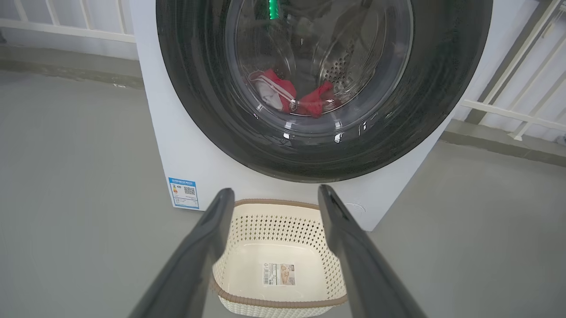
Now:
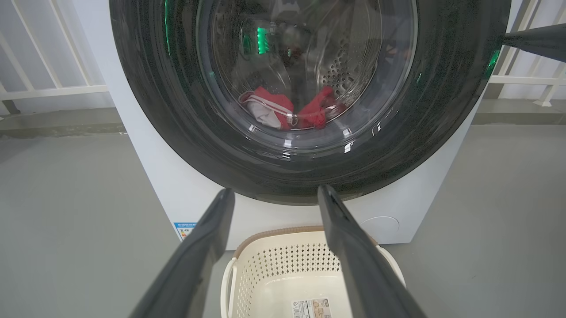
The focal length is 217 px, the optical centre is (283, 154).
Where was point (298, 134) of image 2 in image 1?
[296, 118]
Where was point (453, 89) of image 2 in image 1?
[430, 106]
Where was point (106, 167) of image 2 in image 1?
[97, 116]
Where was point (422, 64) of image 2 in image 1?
[410, 80]
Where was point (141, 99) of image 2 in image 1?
[167, 60]
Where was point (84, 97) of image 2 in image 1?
[81, 41]
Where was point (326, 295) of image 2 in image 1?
[294, 262]
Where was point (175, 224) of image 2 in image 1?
[169, 179]
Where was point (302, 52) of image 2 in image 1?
[312, 44]
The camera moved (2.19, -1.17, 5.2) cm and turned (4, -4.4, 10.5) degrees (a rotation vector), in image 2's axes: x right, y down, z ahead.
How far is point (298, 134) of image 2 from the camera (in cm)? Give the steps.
Same point in image 1: (296, 118)
Lens distortion: small
Without the rotation = (296, 118) rotated by (-4, 4.4, -10.5) degrees = (307, 130)
Shift in x = 307 - 298 = 9 px, too small to triangulate
Depth by eye ~ 41.6 cm
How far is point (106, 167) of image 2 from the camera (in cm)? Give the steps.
Same point in image 1: (97, 116)
Lens distortion: too large to triangulate
Depth by eye ~ 85.1 cm
